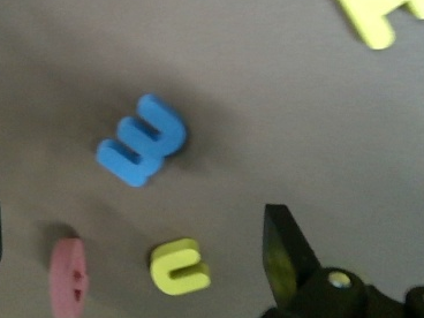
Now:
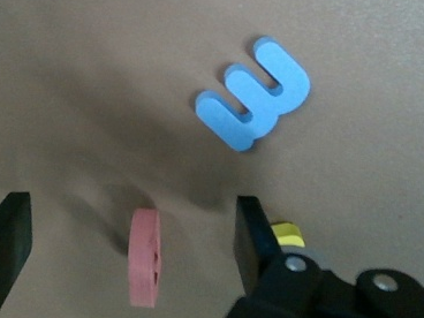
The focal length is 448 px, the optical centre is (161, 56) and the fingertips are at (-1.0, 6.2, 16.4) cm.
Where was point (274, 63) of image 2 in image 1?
[153, 116]
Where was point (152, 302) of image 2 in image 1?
[73, 316]
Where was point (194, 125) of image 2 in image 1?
[97, 167]
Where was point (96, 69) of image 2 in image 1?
[15, 127]
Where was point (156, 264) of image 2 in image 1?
[78, 283]
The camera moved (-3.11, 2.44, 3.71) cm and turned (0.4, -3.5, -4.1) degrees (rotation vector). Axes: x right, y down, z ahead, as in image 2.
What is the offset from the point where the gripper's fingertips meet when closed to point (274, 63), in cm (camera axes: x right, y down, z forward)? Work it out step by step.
In image 1: (153, 116)
Lens distortion: small
With the camera's turn undone = (153, 116) rotated by (-0.4, 3.5, 4.1) degrees = (176, 119)
Shift in x = 176 - 274 = -98 px
Pixels from centre = 176 - 161 = 15 px
Depth = (focal length · move right - pixels from centre · move ahead) / shift = (448 · (-3.11) - 15 · 3.71) / (-98) = (-1393.28 - 55.65) / (-98) = -1448.93 / (-98) = 14.8 cm
Right of the camera = (x - centre x) · depth / focal length = (274 - 161) · 14.8 / 448 = 3.7 cm
Down from the camera = (y - centre y) · depth / focal length = (63 - 56) · 14.8 / 448 = 0.2 cm
Offset = (right, down, depth) - fingertips = (3.7, 0.2, 14.8) - (-1.0, 6.2, 16.4) = (4.7, -6.0, -1.6) cm
Between the fingers? no
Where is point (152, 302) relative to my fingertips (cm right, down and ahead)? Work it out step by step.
In image 1: (73, 316)
Lens distortion: small
With the camera's turn undone = (73, 316) rotated by (-0.4, 3.5, 4.1) degrees = (83, 311)
Shift in x = 83 - 152 = -69 px
Pixels from centre = 83 - 161 = -78 px
Depth = (focal length · move right - pixels from centre · move ahead) / shift = (448 · (-3.11) - (-78) · 3.71) / (-69) = (-1393.28 - (-289.38)) / (-69) = -1103.9 / (-69) = 16.0 cm
Right of the camera = (x - centre x) · depth / focal length = (152 - 161) · 16.0 / 448 = -0.3 cm
Down from the camera = (y - centre y) · depth / focal length = (302 - 56) · 16.0 / 448 = 8.8 cm
Offset = (right, down, depth) - fingertips = (-0.3, 8.8, 16.0) - (-1.0, 6.2, 16.4) = (0.7, 2.6, -0.4) cm
Between the fingers? no
